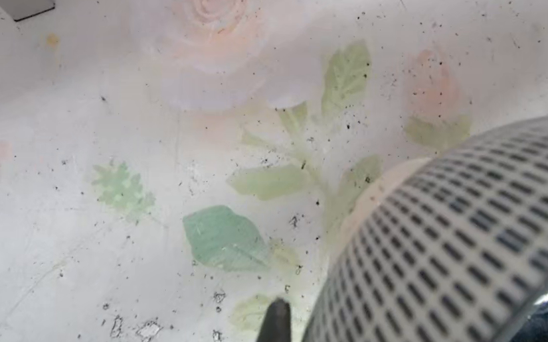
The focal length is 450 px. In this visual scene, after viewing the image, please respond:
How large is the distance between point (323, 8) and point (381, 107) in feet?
0.233

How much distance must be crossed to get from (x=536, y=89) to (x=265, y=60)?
20.6 cm

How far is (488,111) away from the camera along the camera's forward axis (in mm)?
304

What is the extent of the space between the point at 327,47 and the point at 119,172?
138 millimetres

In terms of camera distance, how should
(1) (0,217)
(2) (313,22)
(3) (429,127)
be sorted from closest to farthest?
(1) (0,217), (2) (313,22), (3) (429,127)

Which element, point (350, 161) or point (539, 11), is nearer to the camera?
point (350, 161)

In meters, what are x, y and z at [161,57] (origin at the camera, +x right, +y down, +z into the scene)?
(-0.063, -0.062, 0.254)

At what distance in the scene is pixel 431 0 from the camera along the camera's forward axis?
0.291m

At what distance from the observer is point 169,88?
25.6 cm

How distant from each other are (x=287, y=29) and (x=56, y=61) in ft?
0.420

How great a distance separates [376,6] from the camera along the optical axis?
0.924 ft

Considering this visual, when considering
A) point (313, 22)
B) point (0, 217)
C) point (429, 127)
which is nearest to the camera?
point (0, 217)

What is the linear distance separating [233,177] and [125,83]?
0.077 metres

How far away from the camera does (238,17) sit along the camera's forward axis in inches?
10.34

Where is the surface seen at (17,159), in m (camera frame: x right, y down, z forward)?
(-0.128, -0.008, 0.242)

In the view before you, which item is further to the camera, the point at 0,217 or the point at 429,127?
the point at 429,127

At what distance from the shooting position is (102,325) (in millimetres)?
256

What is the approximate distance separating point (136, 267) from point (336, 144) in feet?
0.419

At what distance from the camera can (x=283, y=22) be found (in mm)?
268

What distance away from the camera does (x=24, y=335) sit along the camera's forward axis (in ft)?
0.814

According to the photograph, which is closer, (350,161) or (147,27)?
(147,27)

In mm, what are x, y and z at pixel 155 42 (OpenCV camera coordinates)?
(-66, -70, 253)

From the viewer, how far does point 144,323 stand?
0.852ft
